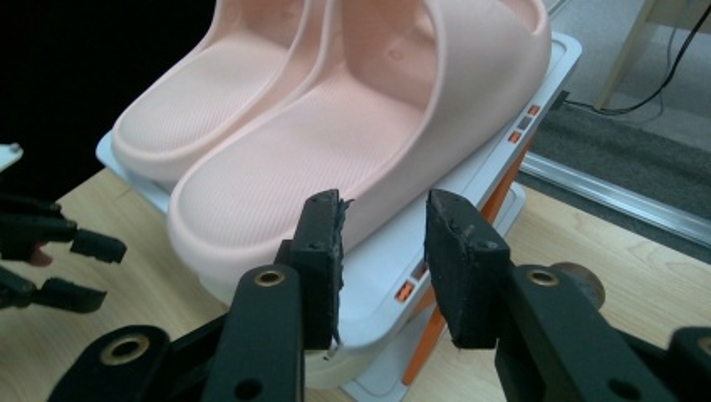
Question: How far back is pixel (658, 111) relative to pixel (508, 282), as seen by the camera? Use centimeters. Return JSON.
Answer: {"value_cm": 123.6}

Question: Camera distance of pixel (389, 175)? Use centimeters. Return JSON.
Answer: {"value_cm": 16.3}

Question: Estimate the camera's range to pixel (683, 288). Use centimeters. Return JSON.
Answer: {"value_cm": 30.4}

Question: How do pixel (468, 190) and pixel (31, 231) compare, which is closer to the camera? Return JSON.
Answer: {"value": "pixel (468, 190)"}

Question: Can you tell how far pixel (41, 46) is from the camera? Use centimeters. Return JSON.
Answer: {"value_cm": 53.4}

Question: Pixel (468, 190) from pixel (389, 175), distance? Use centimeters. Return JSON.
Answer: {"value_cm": 4.5}

